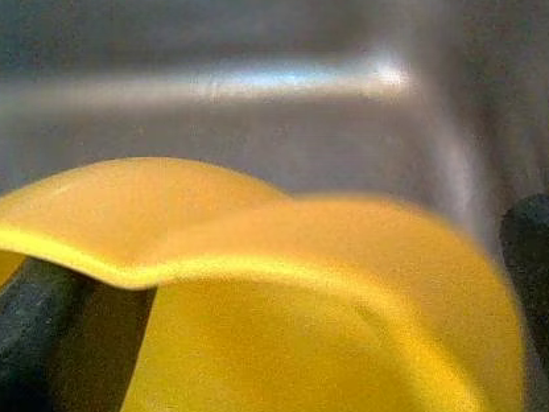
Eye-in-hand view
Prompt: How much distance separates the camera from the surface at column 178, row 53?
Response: 12.5in

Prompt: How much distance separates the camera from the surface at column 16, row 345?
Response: 2.4in

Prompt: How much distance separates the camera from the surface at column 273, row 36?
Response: 11.9in

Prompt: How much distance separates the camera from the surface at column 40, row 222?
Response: 2.7in

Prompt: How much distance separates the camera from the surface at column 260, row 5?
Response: 11.2in

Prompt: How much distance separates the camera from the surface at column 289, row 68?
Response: 12.5in

